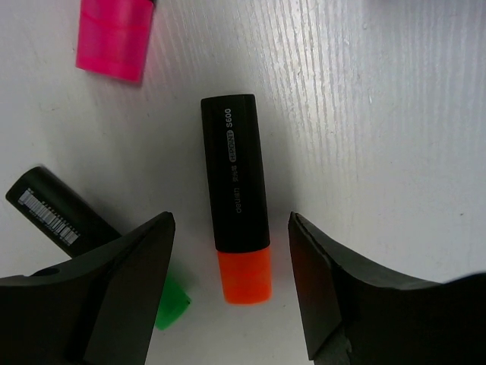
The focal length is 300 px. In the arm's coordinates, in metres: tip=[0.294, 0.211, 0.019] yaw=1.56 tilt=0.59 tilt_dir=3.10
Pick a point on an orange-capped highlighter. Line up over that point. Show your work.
Orange-capped highlighter: at (237, 194)
Going straight down, the gripper lands at: (230, 220)
Error right in the picture ~ 0.004 m
Error up in the picture ~ 0.016 m
Picture right, in the arm's axes = (cos(yaw), sin(yaw)) = (cos(1.56), sin(1.56)) = (0.011, 1.000)
Picture up, in the arm's axes = (-sin(yaw), cos(yaw)) = (-1.000, 0.011)
Move = error right * picture right + error up * picture up = 0.004 * (0.011, 1.000) + 0.016 * (-1.000, 0.011) = (-0.016, 0.004) m
Target = tip + move = (0.294, 0.211) + (-0.016, 0.004) = (0.278, 0.215) m
Length of the move = sqrt((-0.016)**2 + 0.004**2) = 0.016 m
Lined up already (within 0.02 m)? 0.016 < 0.02, so yes
